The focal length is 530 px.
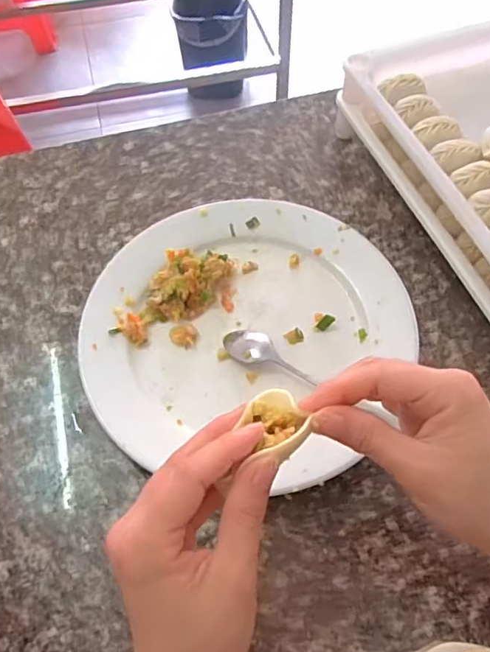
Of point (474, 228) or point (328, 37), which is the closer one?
point (474, 228)

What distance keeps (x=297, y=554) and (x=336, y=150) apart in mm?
377

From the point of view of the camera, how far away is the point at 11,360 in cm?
42.1

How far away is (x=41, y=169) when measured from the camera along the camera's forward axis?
528mm

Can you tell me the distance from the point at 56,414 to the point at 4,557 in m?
0.099

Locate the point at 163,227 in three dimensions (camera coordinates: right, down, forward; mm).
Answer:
(-69, -84, 454)

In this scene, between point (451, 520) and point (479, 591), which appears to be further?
point (479, 591)

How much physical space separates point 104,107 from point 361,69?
141.9 centimetres

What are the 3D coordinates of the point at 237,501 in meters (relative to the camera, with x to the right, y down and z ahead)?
(-0.004, 0.079, 0.244)

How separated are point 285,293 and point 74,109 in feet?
4.977

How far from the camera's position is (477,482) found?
0.244m

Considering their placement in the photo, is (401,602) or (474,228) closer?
(401,602)

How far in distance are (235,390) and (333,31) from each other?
105.19 inches

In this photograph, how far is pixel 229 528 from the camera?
24.0 centimetres

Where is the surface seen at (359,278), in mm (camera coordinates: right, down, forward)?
(93, -39, 432)

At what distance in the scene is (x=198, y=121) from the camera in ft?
1.819

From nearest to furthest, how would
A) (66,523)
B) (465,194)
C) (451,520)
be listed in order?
(451,520) → (66,523) → (465,194)

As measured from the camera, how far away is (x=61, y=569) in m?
0.346

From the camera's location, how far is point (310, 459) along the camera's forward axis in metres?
0.348

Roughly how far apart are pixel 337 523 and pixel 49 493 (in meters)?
0.197

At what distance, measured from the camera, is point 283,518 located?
359 millimetres

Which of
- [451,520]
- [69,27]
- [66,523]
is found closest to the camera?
[451,520]

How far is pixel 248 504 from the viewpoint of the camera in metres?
0.244
